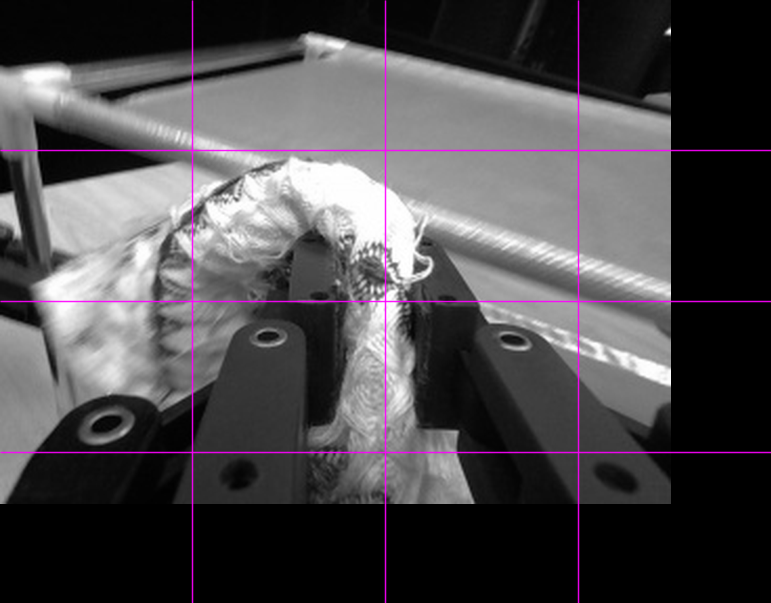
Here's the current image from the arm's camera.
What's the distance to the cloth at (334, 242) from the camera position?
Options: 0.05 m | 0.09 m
0.09 m
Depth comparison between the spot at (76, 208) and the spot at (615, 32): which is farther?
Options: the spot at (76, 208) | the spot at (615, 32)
the spot at (615, 32)
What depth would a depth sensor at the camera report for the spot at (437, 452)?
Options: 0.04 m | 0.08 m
0.08 m
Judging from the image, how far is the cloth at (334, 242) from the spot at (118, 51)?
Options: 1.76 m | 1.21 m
1.21 m
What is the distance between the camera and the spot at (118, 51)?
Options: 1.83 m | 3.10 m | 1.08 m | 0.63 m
1.08 m
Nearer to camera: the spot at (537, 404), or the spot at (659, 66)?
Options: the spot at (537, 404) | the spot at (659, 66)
the spot at (537, 404)
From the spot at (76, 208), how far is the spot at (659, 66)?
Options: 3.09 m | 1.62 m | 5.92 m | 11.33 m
1.62 m
